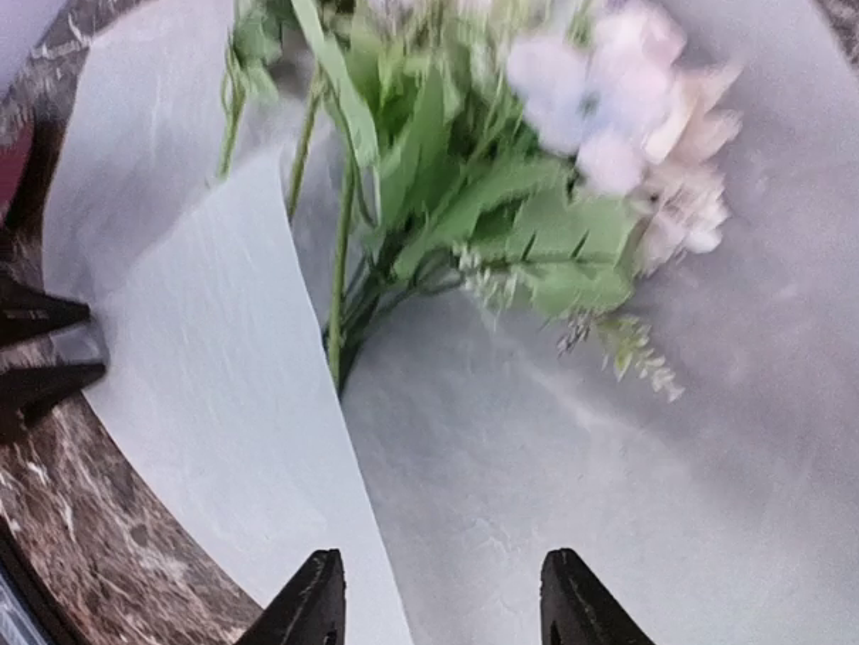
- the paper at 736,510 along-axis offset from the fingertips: 5.8cm
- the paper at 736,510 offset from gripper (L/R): right 12.4cm
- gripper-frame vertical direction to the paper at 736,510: down
